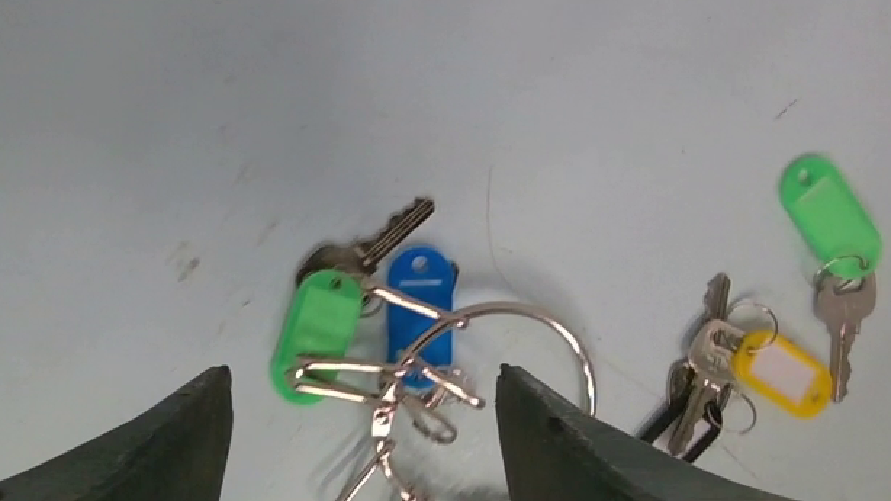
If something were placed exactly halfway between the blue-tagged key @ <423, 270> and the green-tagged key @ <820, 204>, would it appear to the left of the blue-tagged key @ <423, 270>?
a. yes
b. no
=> b
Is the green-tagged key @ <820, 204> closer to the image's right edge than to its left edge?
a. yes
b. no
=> a
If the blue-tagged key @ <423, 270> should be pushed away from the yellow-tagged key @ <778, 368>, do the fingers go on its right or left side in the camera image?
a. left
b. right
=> b
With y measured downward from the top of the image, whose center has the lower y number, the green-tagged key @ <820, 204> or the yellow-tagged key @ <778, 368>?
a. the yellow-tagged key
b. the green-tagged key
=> b
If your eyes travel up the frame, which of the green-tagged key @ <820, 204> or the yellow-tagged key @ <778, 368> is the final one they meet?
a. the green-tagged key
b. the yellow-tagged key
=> a
